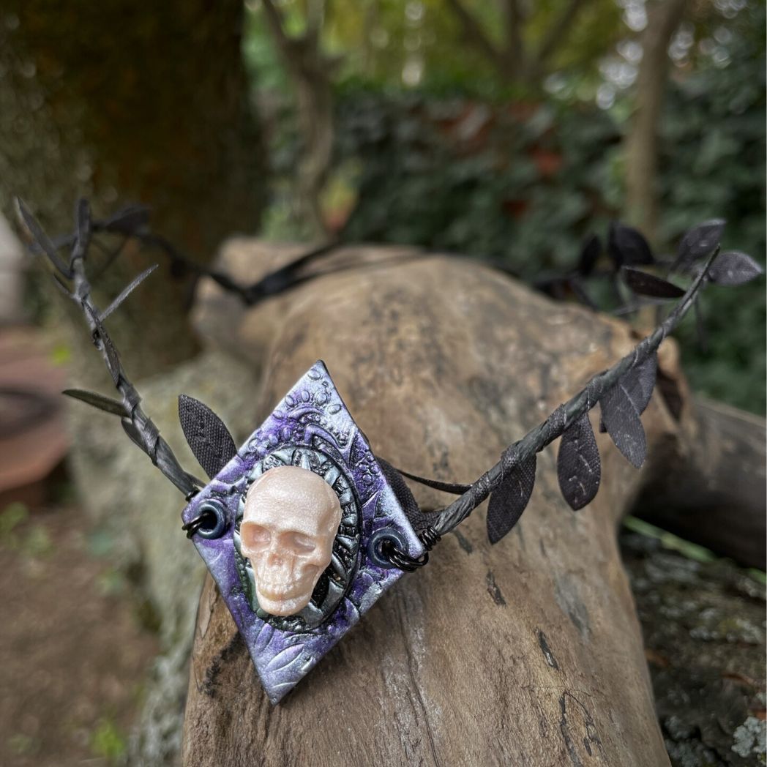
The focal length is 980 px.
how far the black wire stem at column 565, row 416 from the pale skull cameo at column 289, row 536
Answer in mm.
53 mm
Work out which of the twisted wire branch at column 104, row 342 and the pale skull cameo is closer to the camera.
the pale skull cameo
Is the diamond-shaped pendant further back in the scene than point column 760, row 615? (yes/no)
no
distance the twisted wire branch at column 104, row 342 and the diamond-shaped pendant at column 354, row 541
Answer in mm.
61 mm
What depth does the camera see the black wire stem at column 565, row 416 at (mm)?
174 mm
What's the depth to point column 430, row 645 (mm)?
172 mm
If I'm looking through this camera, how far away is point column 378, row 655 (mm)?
172 mm
